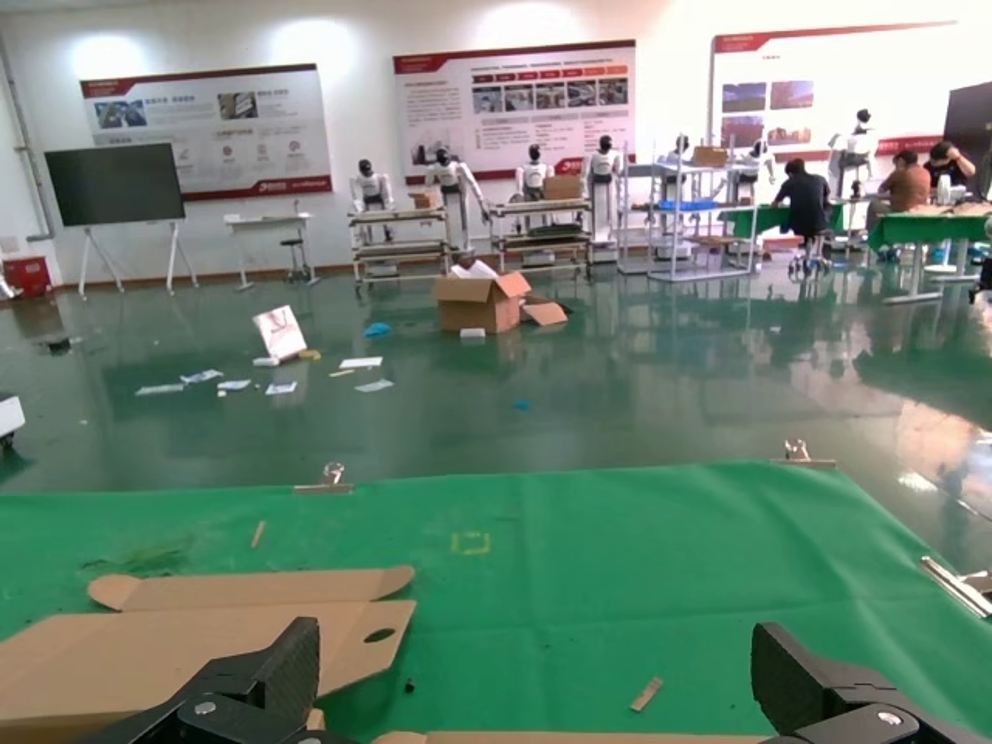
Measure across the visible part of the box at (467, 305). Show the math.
Physical size ≈ 59.0 cm
Edges: (440, 307), (518, 302)
Apparent size = √((518 − 440)² + (307 − 302)²) = 78 px
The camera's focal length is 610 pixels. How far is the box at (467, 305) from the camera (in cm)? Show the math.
Distance from the camera = focal length × physical size / apparent size = 610 × 59.0 / 78 = 461.4 cm
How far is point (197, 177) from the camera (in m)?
6.250
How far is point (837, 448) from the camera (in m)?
2.715
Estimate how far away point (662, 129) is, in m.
6.337
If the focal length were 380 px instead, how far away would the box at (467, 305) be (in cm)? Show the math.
Distance from the camera = focal length × physical size / apparent size = 380 × 59.0 / 78 = 287.4 cm
